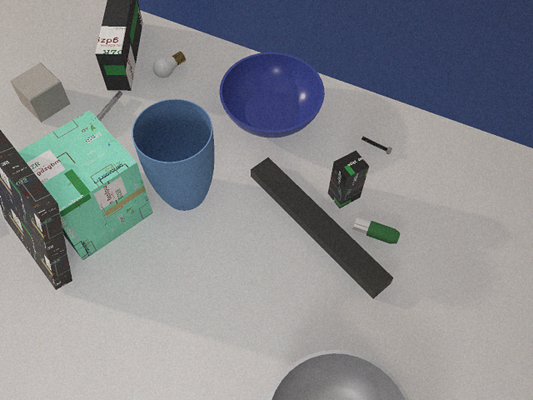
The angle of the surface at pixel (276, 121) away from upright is 90°.
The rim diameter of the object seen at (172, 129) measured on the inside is 0.071 meters.
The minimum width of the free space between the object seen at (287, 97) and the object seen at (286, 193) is 0.021 meters.
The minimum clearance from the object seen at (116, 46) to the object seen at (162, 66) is 0.025 meters.
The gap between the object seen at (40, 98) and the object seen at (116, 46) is 0.046 meters.
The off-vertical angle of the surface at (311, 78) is 20°.
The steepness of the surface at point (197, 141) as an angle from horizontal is 84°.
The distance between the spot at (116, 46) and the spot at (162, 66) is 0.061 meters.
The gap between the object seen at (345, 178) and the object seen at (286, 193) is 0.020 meters.
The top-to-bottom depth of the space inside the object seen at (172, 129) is 0.106 meters.
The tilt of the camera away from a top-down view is 31°.
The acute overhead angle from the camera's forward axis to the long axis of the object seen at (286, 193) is 42°.
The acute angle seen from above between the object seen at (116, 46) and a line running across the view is 89°.
